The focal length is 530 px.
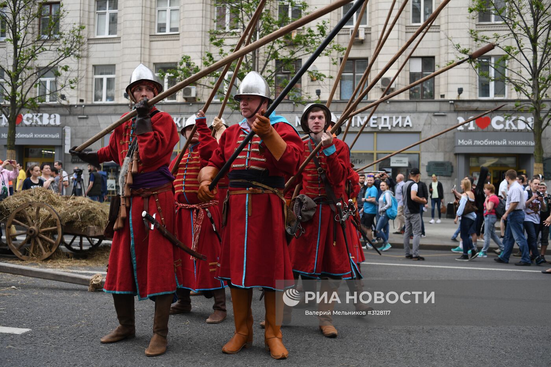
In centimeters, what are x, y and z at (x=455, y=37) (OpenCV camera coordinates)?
(757, -616, 2227)

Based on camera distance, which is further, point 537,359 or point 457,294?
point 457,294

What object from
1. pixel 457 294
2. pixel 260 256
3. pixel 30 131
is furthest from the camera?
pixel 30 131

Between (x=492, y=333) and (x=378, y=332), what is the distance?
1056mm

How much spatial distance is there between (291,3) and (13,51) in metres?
10.8

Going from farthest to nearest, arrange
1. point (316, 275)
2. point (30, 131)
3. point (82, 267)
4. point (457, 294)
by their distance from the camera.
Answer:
point (30, 131)
point (82, 267)
point (457, 294)
point (316, 275)

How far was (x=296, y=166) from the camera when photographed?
407cm

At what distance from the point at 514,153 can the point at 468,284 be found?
17024mm

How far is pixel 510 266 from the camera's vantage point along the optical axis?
10.1 m

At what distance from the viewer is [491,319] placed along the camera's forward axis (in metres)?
5.47

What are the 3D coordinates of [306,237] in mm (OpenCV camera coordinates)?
(286, 499, 4898)

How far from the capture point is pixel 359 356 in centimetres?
411

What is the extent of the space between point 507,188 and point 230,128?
9.75 meters

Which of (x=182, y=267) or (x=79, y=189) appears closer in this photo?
(x=182, y=267)

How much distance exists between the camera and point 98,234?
8328 millimetres

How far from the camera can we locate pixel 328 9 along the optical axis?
10.9ft

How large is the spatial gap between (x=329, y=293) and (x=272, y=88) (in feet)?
50.5

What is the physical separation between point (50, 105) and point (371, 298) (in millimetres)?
23343

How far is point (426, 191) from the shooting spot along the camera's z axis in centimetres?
1150

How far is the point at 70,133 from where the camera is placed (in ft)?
83.3

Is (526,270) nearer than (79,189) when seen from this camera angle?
Yes

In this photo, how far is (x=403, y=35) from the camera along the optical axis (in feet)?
74.8

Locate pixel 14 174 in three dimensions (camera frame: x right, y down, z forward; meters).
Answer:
(-6.12, -0.20, 12.42)
